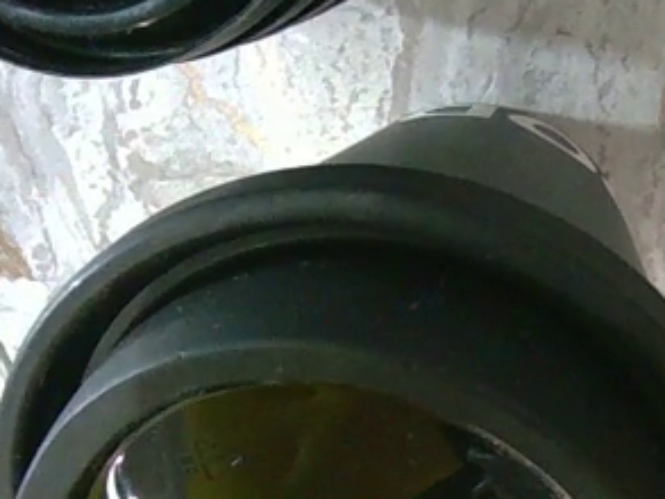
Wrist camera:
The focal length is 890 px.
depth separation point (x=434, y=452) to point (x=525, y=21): 9.9 cm
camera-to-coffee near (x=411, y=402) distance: 7.7 cm
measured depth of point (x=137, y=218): 22.3 cm
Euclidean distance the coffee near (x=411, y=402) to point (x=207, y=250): 2.8 cm
